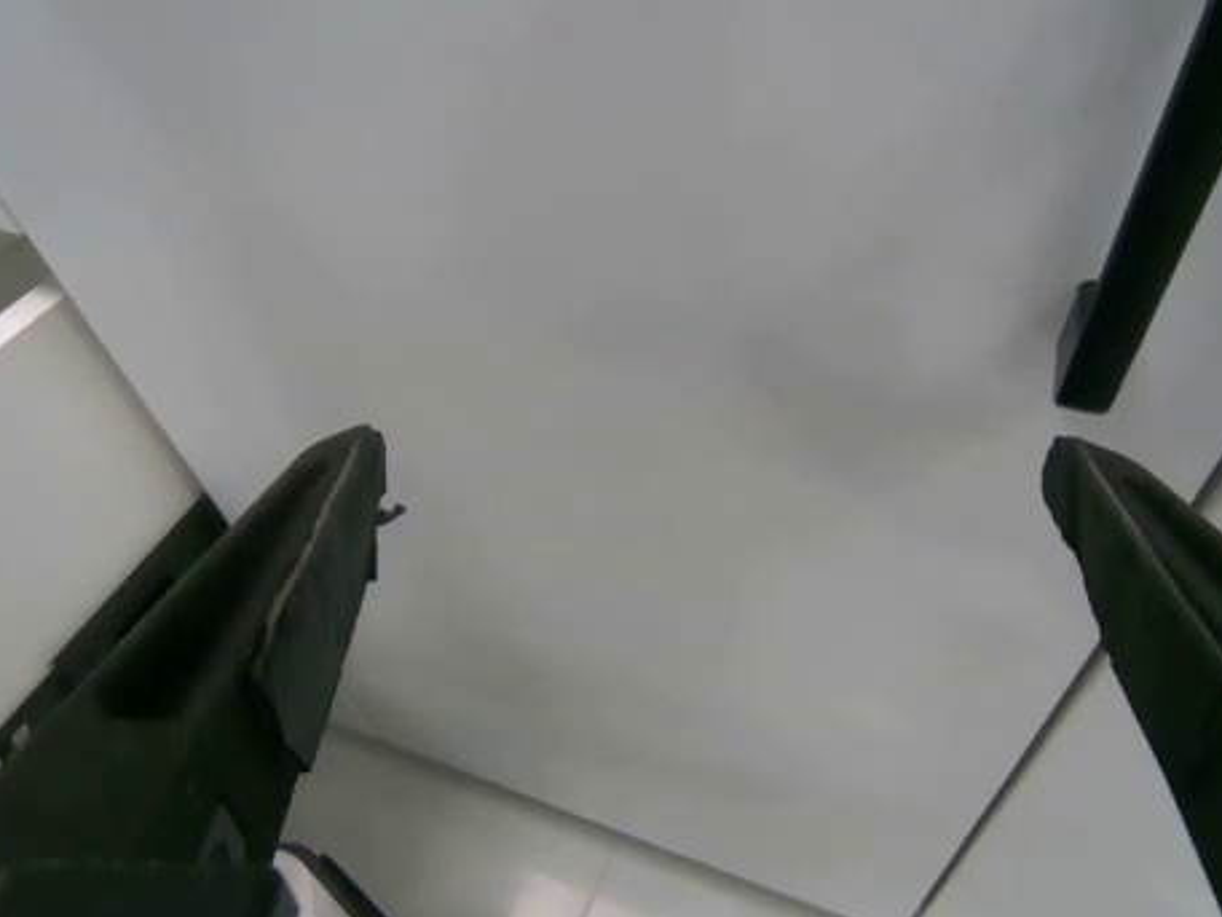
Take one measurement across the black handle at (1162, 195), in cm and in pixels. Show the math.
True span: about 1.1 cm
Edge pixels: (1137, 184), (1198, 212)
Span in pixels = sqrt((1198 - 1137)^2 + (212 - 184)^2) = 67 px
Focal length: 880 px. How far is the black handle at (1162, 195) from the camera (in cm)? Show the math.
Depth = focal length * true span / span in pixels = 880 * 1.1 / 67 = 14.4 cm
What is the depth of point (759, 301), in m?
0.22
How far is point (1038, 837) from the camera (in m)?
0.35
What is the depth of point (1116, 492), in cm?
10.9
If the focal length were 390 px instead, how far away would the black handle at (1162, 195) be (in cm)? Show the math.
Depth = focal length * true span / span in pixels = 390 * 1.1 / 67 = 6.4 cm
